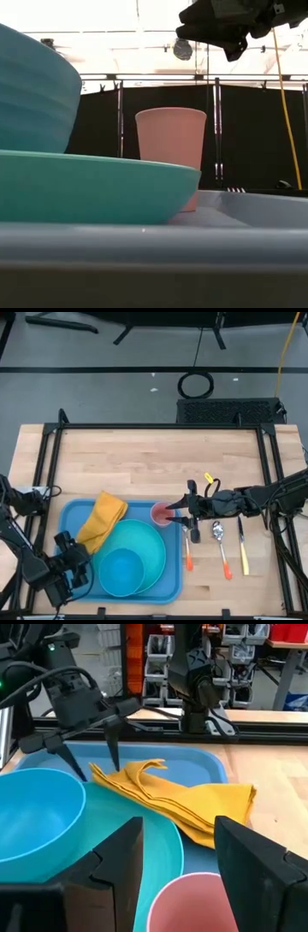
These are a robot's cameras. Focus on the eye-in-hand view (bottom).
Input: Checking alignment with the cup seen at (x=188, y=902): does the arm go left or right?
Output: right
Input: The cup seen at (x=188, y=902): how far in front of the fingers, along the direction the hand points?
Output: 0.077 m
